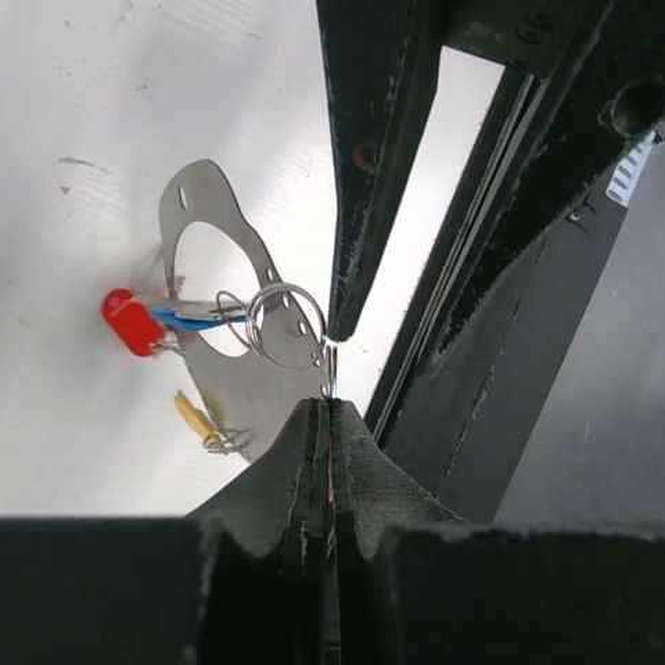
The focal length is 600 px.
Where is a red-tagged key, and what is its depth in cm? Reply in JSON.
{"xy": [140, 331], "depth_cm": 35.0}
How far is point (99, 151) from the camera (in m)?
0.335
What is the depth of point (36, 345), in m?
0.341
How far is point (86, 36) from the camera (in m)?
0.322
